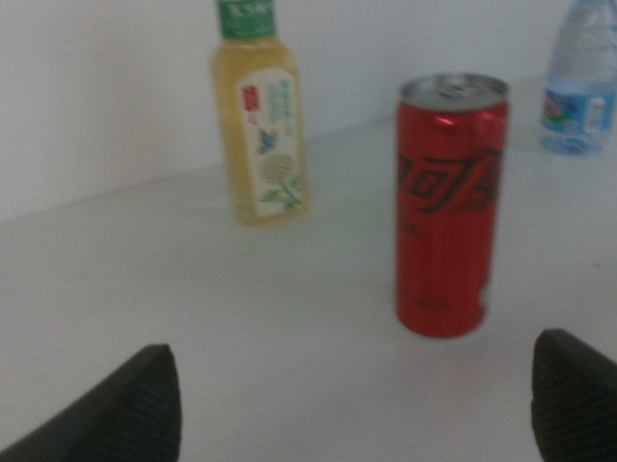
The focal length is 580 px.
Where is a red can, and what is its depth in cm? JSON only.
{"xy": [453, 109], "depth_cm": 27.1}
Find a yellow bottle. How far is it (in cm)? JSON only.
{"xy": [256, 82], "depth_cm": 43.1}
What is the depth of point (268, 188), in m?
0.475
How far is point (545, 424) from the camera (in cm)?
11.2
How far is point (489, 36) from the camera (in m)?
0.723
